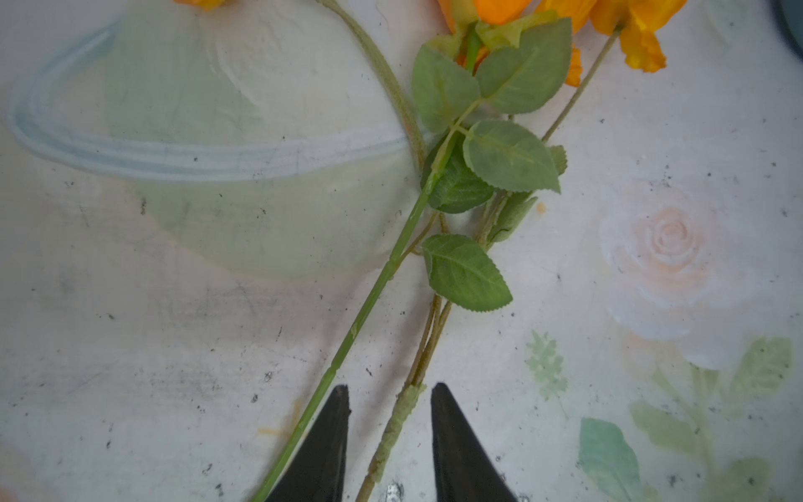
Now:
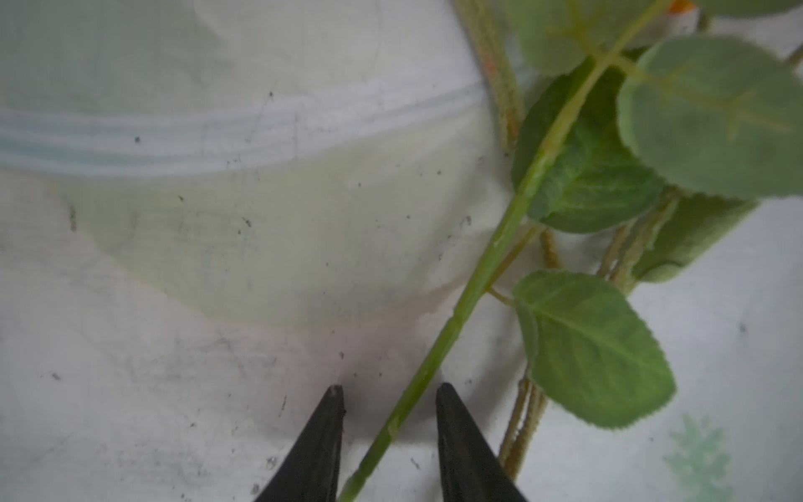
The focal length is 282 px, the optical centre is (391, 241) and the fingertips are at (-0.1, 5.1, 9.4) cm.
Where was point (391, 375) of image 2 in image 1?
[353, 309]
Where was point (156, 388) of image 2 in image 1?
[188, 324]
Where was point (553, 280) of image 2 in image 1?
[443, 238]
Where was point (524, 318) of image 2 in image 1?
[427, 258]
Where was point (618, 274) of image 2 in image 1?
[480, 238]
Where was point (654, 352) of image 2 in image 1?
[497, 276]
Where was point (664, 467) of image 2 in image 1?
[525, 367]
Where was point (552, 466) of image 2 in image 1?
[457, 370]
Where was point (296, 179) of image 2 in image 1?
[296, 186]
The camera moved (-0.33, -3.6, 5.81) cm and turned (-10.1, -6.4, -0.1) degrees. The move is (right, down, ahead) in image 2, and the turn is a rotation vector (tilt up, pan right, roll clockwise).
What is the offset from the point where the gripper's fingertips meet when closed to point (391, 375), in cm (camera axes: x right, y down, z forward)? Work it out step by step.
Same point in image 1: (353, 309)
Lens distortion: small
Without the rotation = (353, 309) rotated by (10.1, 6.4, 0.1) degrees = (385, 258)
Disparity in y = 258 - 375 = -117 px
Pixels from centre = 258 - 241 = 17 px
Depth = (focal length × move down - pixels from centre × move ahead) / disparity = (282 × (-3.6) - 17 × 5.81) / (-117) = (-1015.2 - 98.77) / (-117) = -1113.97 / (-117) = 9.5 cm
Right of the camera ≈ 0.0 cm
Down from the camera ≈ 4.3 cm
From the fingertips = (right, down, depth) - fingertips = (0.0, 4.3, 9.5) - (-0.1, 5.1, 9.4) = (0.1, -0.8, 0.1) cm
Is that point where the fingertips would close? maybe
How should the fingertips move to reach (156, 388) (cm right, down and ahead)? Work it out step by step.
Same point in image 1: (188, 324)
Lens distortion: small
Without the rotation = (188, 324) rotated by (10.1, 6.4, 0.1) degrees = (238, 268)
Disparity in y = 268 - 388 = -120 px
Pixels from centre = 268 - 241 = 27 px
Depth = (focal length × move down - pixels from centre × move ahead) / disparity = (282 × (-3.6) - 27 × 5.81) / (-120) = (-1015.2 - 156.87) / (-120) = -1172.07 / (-120) = 9.8 cm
Right of the camera ≈ -8.2 cm
Down from the camera ≈ 4.8 cm
From the fingertips = (right, down, depth) - fingertips = (-8.2, 4.8, 9.8) - (-0.1, 5.1, 9.4) = (-8.1, -0.3, 0.4) cm
Is that point where the fingertips would close? no
